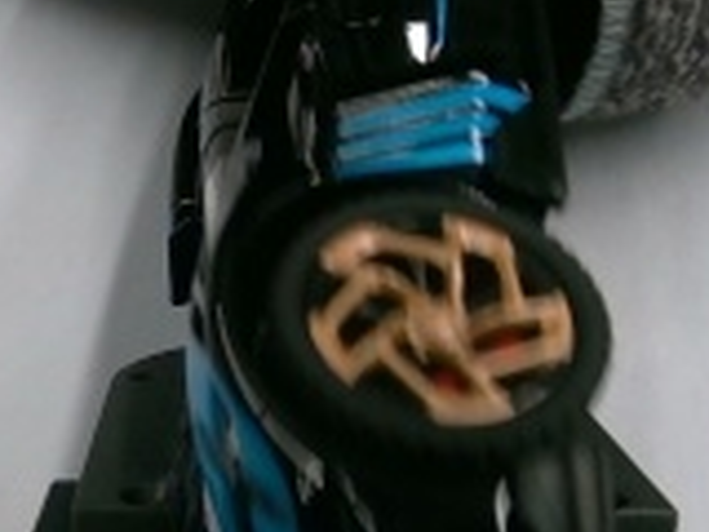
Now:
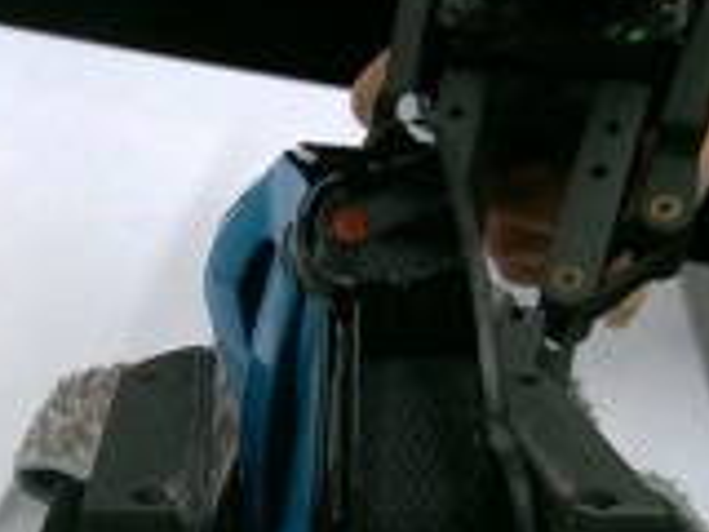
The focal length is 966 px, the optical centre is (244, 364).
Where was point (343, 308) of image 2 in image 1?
moved
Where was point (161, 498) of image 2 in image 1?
on the gripper
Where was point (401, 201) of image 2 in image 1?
moved
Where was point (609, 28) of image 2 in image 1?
out of view
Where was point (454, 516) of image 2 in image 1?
on the gripper
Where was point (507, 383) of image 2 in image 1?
on the gripper
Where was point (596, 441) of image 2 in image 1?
on the gripper
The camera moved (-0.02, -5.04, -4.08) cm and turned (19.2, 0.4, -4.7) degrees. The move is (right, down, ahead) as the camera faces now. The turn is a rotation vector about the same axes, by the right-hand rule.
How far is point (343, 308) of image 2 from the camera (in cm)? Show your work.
In image 1: it moved, so can't triangulate
Estimated depth ≈ 9.3 cm
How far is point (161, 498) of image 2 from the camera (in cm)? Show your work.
In image 1: it moves with the camera, so can't triangulate
Estimated depth ≈ 7.8 cm
